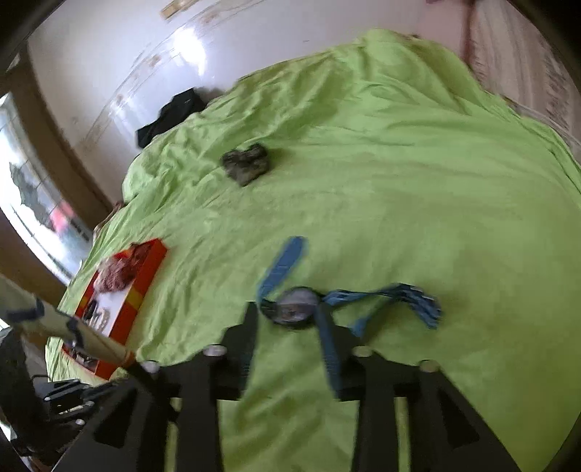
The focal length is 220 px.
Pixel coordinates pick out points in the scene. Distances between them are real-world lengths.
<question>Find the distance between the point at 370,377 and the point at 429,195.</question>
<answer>Approx. 204 mm</answer>
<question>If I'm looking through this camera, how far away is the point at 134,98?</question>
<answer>Approx. 668 mm</answer>
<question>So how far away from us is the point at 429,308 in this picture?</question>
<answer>Approx. 117 mm</answer>
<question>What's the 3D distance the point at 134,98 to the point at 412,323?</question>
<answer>Approx. 1212 mm</answer>
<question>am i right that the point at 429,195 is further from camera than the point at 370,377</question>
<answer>Yep</answer>
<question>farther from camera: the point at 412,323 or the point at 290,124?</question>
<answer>The point at 290,124</answer>
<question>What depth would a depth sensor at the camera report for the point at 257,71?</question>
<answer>Approx. 413 mm</answer>
